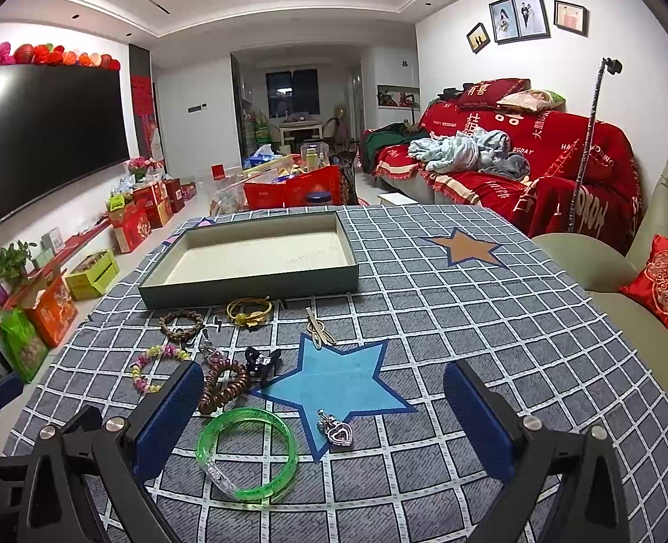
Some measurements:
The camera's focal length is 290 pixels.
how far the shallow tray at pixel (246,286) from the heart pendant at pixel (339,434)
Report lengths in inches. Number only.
8.1
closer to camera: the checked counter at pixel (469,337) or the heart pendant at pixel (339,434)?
heart pendant
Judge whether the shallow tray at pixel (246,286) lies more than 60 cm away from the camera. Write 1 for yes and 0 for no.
0
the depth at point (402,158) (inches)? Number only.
84.9
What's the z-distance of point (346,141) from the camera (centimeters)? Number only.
563.4
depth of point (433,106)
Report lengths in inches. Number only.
103.0
